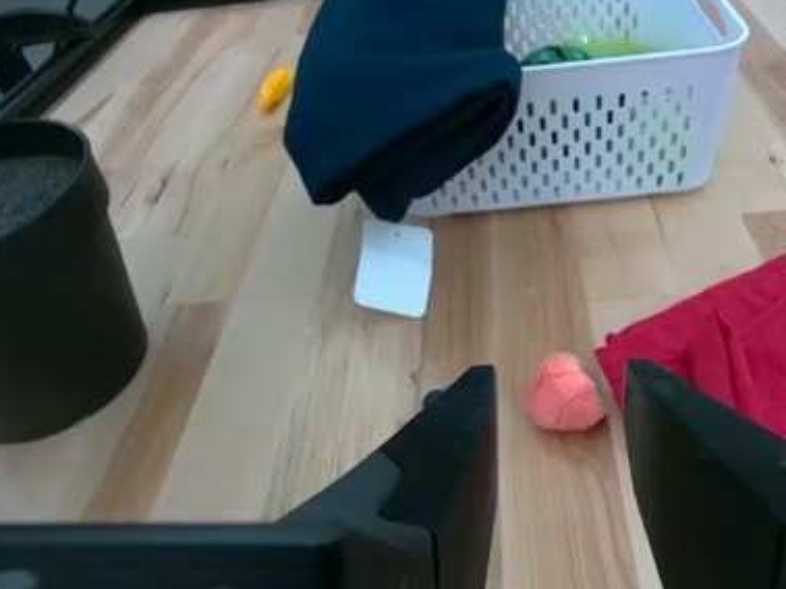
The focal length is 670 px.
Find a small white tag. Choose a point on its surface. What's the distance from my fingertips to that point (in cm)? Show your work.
Where the fingertips would meet: at (555, 392), depth ~ 11.0 cm
Small white tag: at (393, 285), depth ~ 32.2 cm
Ahead = object depth - fingertip depth = 32.2 - 11.0 = 21.2 cm
Right of the fingertips ~ -5.8 cm
Down from the fingertips ~ -1.4 cm
Distance = sqrt(ahead**2 + right**2 + down**2) = sqrt(21.2**2 + (-5.8)**2 + (-1.4)**2) = 22.0 cm
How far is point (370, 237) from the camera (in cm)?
32.9
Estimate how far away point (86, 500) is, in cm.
26.1
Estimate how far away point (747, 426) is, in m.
0.080
